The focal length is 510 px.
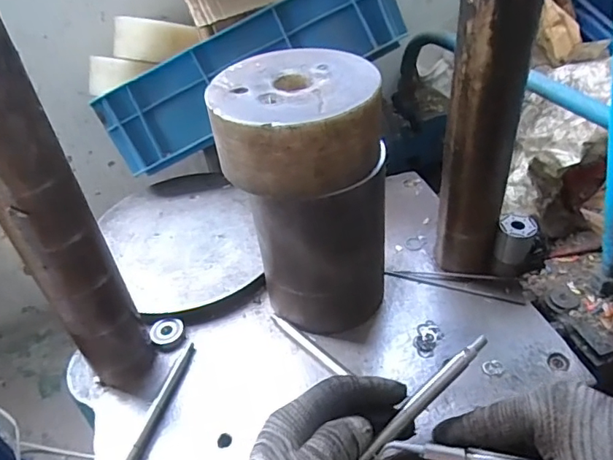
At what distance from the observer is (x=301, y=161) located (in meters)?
0.398

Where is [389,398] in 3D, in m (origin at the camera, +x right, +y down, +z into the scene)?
(0.056, 0.114, 0.346)

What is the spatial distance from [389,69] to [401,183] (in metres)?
0.275

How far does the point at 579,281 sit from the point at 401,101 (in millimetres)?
433

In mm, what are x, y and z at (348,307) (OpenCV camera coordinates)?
(43, 79, 526)

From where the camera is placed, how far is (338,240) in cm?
45.3

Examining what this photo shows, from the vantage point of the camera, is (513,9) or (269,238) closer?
(513,9)

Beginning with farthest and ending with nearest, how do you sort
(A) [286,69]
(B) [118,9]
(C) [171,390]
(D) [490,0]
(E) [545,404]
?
(B) [118,9], (C) [171,390], (A) [286,69], (D) [490,0], (E) [545,404]

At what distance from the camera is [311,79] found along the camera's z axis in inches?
17.48

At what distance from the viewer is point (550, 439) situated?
30.6cm

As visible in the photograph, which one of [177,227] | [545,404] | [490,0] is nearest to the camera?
[545,404]

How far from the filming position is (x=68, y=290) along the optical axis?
432 mm

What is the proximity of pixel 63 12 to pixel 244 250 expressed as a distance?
0.549 meters

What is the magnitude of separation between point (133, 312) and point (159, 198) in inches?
10.26

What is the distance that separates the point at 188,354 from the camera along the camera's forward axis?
1.750 ft

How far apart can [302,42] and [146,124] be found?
0.786 ft

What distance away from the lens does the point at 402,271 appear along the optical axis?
0.600 m

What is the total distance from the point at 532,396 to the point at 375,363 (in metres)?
0.204

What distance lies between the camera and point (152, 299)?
57.0 cm

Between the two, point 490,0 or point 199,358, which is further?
point 199,358

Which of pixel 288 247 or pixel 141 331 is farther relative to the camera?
pixel 141 331

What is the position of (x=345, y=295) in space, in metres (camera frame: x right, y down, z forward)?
(0.039, 0.065, 0.512)

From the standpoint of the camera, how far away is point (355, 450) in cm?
30.0
